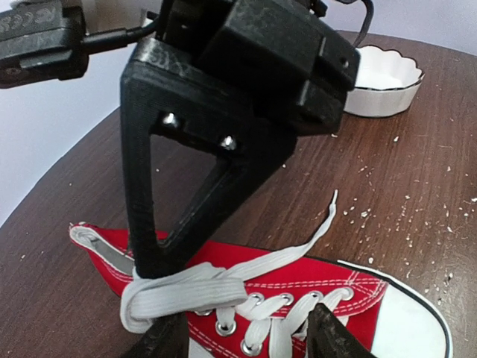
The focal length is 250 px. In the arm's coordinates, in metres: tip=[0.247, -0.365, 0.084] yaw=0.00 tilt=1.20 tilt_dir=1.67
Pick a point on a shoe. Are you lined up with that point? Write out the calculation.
Shoe: at (262, 294)
Spot straight below the gripper: (256, 324)
Offset right in the picture ≈ 0.001 m
Offset up in the picture ≈ 0.020 m
Picture right, in the arm's axes = (cos(yaw), sin(yaw)) = (cos(0.00), sin(0.00)) = (1.000, 0.000)
Picture up, in the arm's axes = (-sin(yaw), cos(yaw)) = (0.000, 1.000)
Move = offset right × picture right + offset up × picture up = 0.001 × (1.000, 0.000) + 0.020 × (0.000, 1.000) = (0.001, 0.020) m
Goal = tip + move = (0.247, -0.365) + (0.001, 0.020) = (0.248, -0.345) m
Distance to move = √(0.001² + 0.020²) = 0.02002 m
Lined up (within 0.02 m)? 0.02002 ≥ 0.02, so no
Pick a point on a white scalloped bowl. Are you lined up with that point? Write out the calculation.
White scalloped bowl: at (390, 77)
Spot straight below the gripper: (256, 324)
Offset right in the picture ≈ 0.192 m
Offset up in the picture ≈ 0.281 m
Picture right, in the arm's axes = (cos(yaw), sin(yaw)) = (cos(0.00), sin(0.00)) = (1.000, 0.000)
Picture up, in the arm's axes = (-sin(yaw), cos(yaw)) = (0.000, 1.000)
Move = offset right × picture right + offset up × picture up = 0.192 × (1.000, 0.000) + 0.281 × (0.000, 1.000) = (0.192, 0.281) m
Goal = tip + move = (0.247, -0.365) + (0.192, 0.281) = (0.439, -0.084) m
Distance to move = √(0.192² + 0.281²) = 0.340 m
Lined up (within 0.02 m)? 0.340 ≥ 0.02, so no
